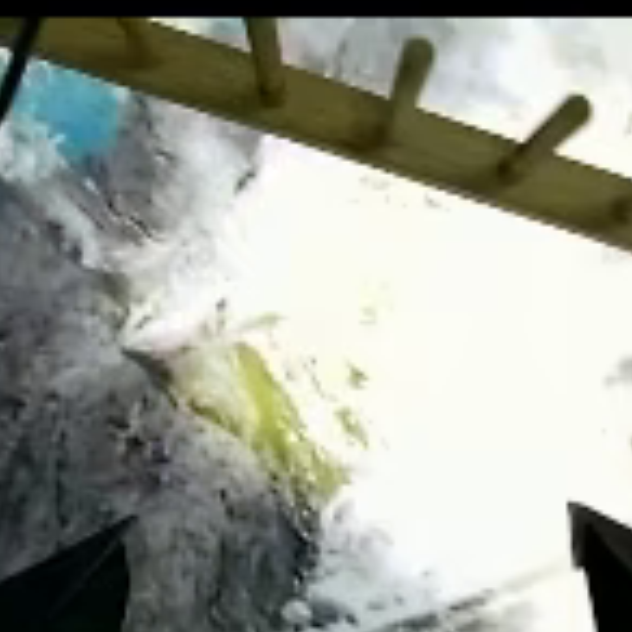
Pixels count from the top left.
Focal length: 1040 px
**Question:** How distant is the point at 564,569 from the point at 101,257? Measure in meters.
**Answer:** About 0.183m

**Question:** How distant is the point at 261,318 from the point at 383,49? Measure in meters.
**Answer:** About 0.097m

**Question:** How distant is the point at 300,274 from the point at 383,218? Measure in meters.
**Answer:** About 0.033m

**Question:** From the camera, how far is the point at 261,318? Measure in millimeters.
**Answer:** About 343mm

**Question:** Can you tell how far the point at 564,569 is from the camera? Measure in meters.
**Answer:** About 0.337m

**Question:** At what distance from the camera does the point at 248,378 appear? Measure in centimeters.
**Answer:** About 34.2cm

